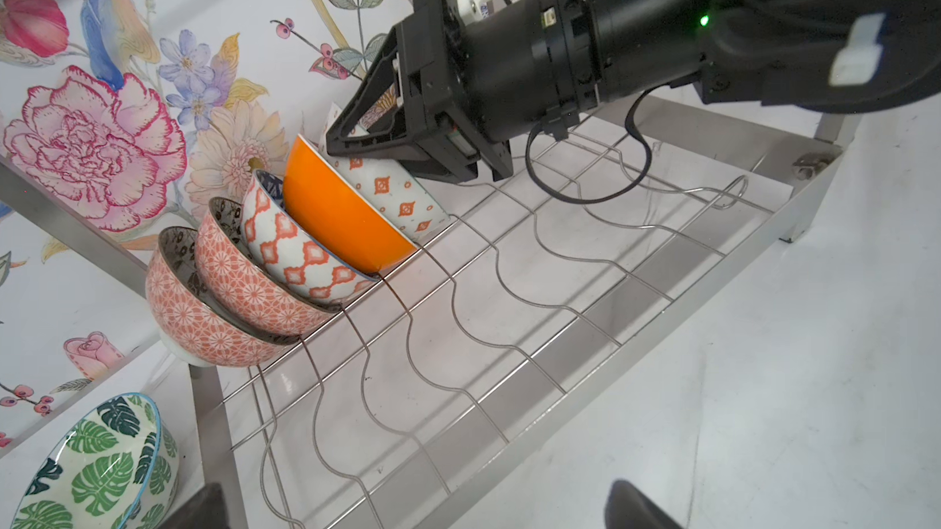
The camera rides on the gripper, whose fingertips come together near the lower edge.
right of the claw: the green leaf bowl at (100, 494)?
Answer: no
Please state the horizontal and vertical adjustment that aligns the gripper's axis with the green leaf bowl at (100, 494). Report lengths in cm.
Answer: The gripper should go 25.9cm left and 19.5cm down.
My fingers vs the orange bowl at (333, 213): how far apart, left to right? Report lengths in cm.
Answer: It's 5.2cm left.
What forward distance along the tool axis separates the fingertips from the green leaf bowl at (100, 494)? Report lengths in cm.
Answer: 14.7cm forward.
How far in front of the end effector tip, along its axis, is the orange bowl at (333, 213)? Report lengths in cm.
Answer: Estimated 17.0cm.
